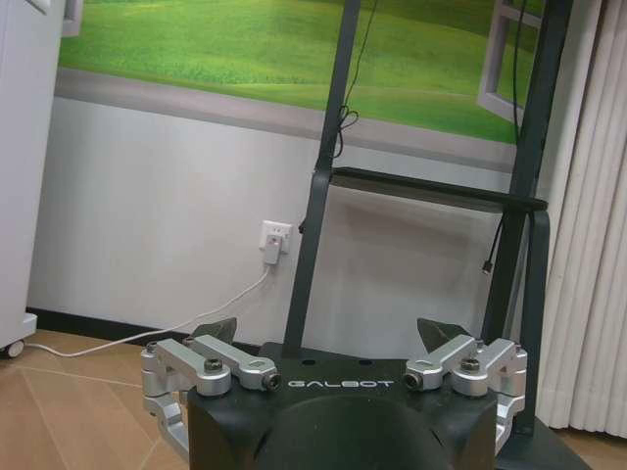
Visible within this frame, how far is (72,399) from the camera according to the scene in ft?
2.716

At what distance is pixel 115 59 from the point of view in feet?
3.603

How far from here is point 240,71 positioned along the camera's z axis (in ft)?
3.620

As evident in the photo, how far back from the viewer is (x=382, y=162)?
1.124 m

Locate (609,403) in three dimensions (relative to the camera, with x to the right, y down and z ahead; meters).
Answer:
(0.798, 0.439, 1.004)

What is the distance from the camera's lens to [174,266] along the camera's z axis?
113.9cm

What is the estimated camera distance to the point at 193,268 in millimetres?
1140

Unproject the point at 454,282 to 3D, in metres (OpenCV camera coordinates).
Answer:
(0.438, 0.134, 1.146)

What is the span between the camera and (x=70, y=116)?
1107 mm

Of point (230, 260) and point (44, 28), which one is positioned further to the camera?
point (230, 260)

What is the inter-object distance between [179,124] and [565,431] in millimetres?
1380

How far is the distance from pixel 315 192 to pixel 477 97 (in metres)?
0.611

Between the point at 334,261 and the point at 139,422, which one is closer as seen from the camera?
the point at 139,422

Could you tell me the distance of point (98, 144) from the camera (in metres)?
1.114

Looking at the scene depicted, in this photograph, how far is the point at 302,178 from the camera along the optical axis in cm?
112.5

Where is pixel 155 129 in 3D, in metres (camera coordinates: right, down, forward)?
(-0.445, -0.316, 1.113)

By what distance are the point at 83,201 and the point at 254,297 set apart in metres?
0.578

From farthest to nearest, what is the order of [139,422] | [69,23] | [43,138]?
[69,23]
[43,138]
[139,422]

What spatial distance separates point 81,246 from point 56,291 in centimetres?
15.8

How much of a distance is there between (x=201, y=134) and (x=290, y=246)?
1.369 ft

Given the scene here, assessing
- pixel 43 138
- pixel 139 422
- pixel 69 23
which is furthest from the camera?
pixel 69 23

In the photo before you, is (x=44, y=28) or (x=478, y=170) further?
(x=478, y=170)

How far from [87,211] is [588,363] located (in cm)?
145.8
